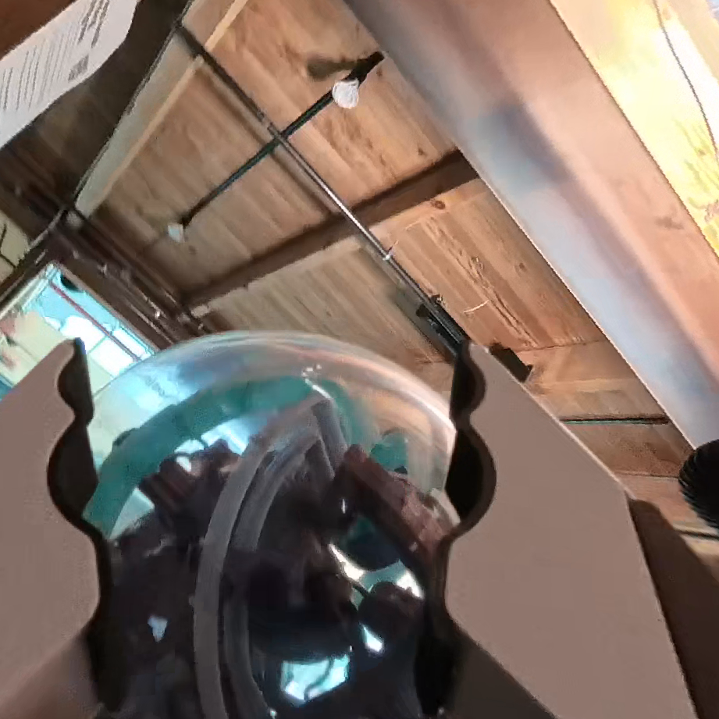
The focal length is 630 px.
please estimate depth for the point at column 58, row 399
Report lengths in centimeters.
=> 10.1cm
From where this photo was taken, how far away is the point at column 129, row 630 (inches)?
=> 5.5in
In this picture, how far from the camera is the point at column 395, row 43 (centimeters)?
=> 144.2cm
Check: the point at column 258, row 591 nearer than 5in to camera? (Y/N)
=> N
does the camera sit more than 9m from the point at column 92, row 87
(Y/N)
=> N
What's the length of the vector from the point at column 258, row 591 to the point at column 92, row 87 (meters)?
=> 4.606m
